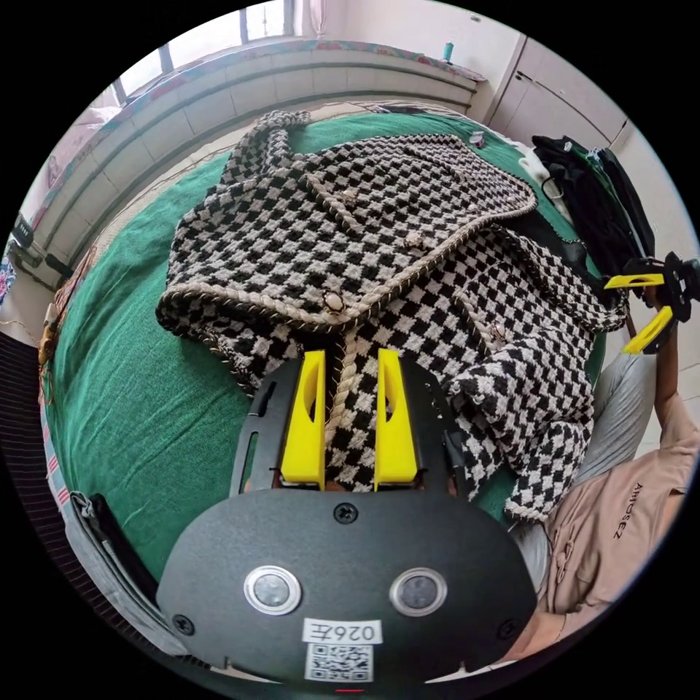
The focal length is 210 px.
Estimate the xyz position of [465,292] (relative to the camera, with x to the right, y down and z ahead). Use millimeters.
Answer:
(123, -70, 198)

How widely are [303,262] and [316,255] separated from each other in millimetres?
14

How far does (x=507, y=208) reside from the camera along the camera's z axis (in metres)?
0.23

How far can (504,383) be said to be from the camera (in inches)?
5.71

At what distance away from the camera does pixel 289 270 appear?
17.4 centimetres

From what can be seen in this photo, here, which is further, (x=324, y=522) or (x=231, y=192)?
(x=231, y=192)

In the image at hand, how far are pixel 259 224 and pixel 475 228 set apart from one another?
0.839 feet

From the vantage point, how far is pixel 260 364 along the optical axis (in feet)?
0.50

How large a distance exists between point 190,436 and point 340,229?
265mm

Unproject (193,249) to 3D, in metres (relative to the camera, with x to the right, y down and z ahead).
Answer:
(-0.181, -0.122, 0.173)

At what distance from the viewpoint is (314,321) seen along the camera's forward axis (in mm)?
167

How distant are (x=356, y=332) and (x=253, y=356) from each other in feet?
0.30

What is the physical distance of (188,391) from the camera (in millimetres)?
163

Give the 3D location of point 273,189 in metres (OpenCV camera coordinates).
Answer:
(-0.094, -0.200, 0.186)

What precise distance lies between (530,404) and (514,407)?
0.03 metres

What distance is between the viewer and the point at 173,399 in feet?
0.53

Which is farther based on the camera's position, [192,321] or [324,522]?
[192,321]

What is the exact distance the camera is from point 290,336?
0.17 meters

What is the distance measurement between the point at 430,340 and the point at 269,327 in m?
0.15

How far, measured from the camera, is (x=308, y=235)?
0.19 m
